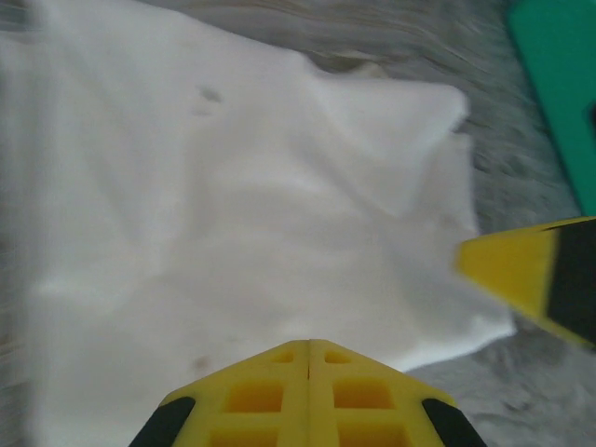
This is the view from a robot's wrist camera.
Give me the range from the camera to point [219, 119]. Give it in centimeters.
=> 20.0
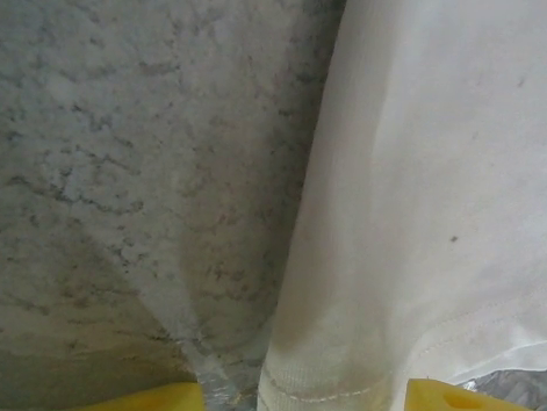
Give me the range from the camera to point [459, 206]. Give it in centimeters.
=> 10.7
